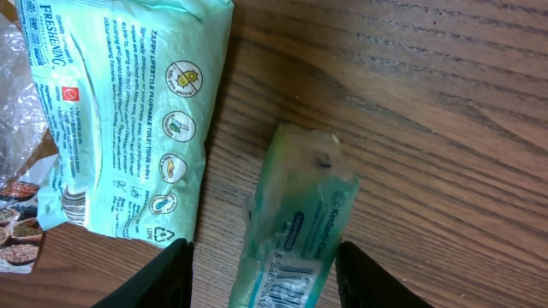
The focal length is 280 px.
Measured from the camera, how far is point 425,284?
0.137 meters

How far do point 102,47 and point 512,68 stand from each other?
149mm

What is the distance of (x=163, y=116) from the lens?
0.346 ft

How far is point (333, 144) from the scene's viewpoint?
10.9cm

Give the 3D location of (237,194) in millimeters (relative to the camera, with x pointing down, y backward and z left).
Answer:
(21, -139, 17)

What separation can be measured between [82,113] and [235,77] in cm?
6.2

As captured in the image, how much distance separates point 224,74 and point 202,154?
0.036 meters

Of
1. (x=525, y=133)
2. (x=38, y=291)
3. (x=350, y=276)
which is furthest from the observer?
(x=38, y=291)

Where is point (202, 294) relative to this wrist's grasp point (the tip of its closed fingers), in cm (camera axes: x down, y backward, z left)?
(4.9, -6.8, 4.0)

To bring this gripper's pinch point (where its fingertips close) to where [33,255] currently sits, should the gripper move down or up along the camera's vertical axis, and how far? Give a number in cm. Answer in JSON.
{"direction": "down", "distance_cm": 2.9}

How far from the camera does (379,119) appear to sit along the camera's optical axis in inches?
4.59

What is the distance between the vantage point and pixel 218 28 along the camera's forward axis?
0.098 meters

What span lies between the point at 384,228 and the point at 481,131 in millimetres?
58

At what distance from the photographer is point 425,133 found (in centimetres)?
11.5

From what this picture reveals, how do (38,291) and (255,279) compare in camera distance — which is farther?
(38,291)

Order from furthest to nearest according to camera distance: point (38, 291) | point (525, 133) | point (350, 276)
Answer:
1. point (38, 291)
2. point (525, 133)
3. point (350, 276)

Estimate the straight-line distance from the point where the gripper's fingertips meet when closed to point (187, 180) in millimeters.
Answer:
52

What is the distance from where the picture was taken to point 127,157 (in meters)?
0.115

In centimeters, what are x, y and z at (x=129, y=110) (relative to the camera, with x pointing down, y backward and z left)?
(-1.6, -10.5, 5.4)

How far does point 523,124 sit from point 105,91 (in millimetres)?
161

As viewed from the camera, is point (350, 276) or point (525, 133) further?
point (525, 133)

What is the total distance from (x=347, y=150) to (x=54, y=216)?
0.148 m

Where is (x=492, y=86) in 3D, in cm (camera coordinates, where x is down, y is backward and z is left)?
(-2.5, -10.6, -8.5)

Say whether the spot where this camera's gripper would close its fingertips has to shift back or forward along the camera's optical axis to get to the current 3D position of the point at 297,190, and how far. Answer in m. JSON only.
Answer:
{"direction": "back", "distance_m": 0.019}

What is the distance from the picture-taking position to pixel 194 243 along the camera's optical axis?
0.498 feet

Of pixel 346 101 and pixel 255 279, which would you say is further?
pixel 346 101

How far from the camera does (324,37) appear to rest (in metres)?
0.111
